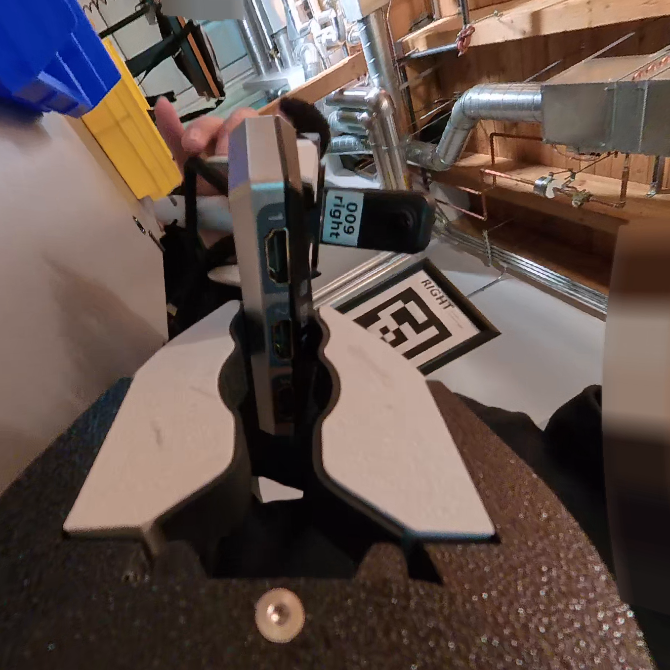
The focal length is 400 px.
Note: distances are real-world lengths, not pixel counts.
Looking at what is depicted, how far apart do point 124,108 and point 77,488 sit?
2.701 ft

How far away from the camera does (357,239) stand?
315mm

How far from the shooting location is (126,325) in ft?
1.103

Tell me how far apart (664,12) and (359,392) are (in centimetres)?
287.5

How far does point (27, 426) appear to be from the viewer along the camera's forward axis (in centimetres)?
16.3

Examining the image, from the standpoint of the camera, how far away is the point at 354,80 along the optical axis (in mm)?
4169

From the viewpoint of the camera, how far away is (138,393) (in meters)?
0.083

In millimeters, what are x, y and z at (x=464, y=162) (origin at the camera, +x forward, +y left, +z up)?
(4188, -1248, 1702)

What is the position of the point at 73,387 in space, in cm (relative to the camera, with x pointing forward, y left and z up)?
(21.2, 15.1, -3.0)

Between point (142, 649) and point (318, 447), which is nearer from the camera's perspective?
point (142, 649)

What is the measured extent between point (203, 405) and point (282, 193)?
0.052m

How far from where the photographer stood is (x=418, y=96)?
423.4 centimetres

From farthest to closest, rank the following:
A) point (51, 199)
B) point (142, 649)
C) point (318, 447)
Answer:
point (51, 199) → point (318, 447) → point (142, 649)

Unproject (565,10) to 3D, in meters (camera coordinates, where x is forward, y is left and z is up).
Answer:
(2.429, -1.251, 1.794)

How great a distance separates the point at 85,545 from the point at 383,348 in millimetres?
76

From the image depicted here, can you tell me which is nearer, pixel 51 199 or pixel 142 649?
pixel 142 649

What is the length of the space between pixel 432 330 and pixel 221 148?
671mm

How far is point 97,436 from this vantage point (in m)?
0.072

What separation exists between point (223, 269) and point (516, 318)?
139.46 inches

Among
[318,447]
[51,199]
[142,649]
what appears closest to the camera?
[142,649]

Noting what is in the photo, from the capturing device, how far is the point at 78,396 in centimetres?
21.2

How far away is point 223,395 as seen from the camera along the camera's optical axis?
0.287 feet
